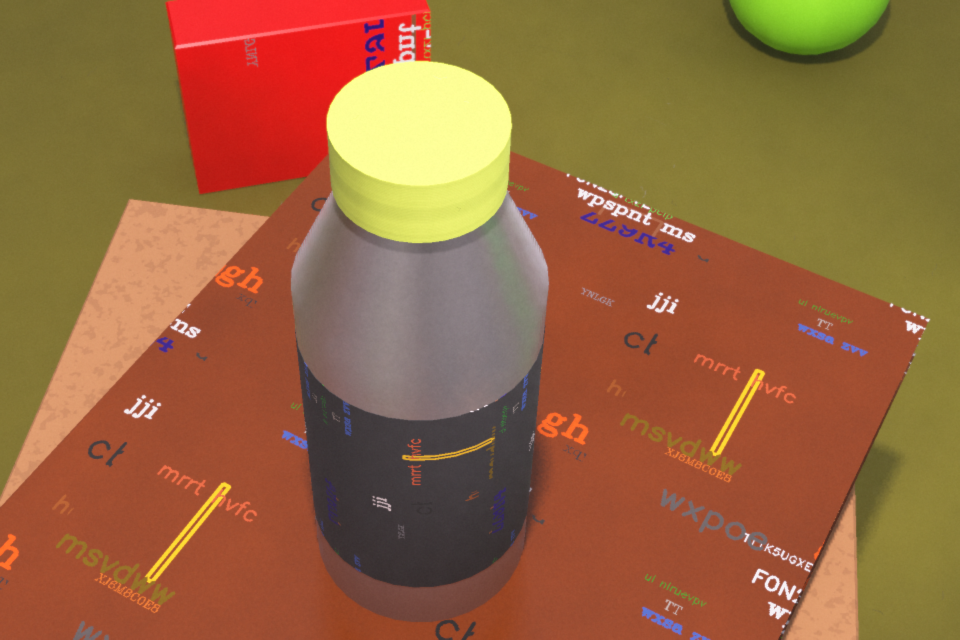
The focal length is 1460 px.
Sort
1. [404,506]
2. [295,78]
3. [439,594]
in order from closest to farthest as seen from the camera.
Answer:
[404,506] → [439,594] → [295,78]

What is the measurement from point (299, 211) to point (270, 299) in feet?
0.106

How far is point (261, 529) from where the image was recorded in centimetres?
33.0

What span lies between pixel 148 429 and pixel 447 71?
0.468ft

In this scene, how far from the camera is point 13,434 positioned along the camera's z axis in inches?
18.77

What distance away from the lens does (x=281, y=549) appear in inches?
12.86

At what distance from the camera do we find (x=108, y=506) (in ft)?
1.091

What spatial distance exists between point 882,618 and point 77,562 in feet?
0.804

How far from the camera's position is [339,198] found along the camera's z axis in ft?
0.787

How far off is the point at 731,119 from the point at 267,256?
26.4cm

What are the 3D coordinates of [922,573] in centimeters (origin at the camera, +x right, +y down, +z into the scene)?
(13.7, 7.9, 45.2)

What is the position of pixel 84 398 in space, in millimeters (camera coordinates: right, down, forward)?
(-101, 20, 371)

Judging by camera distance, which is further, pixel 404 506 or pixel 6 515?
pixel 6 515

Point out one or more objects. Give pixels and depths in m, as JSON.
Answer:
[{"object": "box", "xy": [278, 77], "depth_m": 0.518}]

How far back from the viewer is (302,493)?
33.6cm

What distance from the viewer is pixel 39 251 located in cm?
53.0

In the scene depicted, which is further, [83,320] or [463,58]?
[463,58]

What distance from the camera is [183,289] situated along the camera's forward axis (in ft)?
1.299
